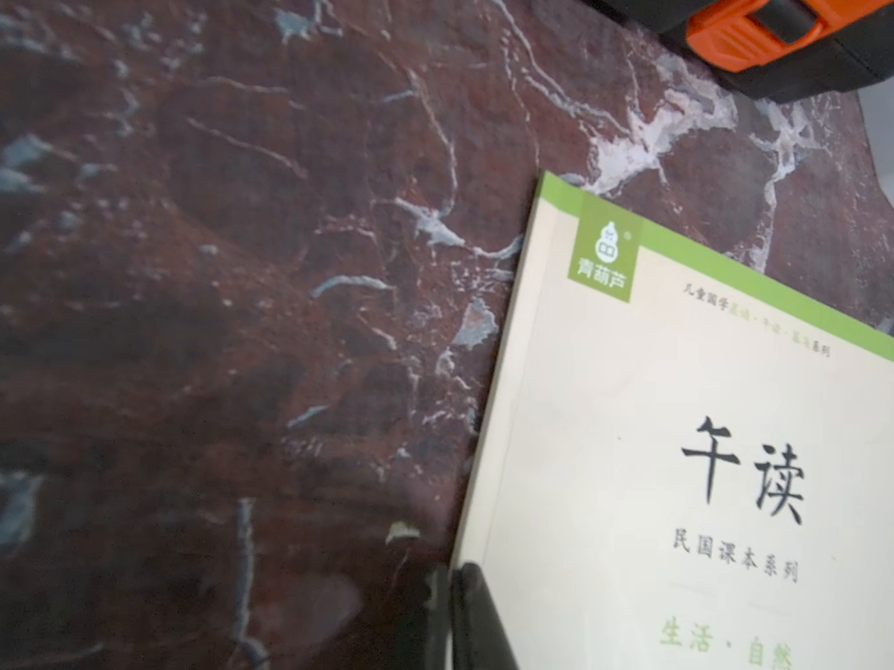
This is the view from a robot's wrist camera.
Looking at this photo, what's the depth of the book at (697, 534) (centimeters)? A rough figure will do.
about 13 centimetres
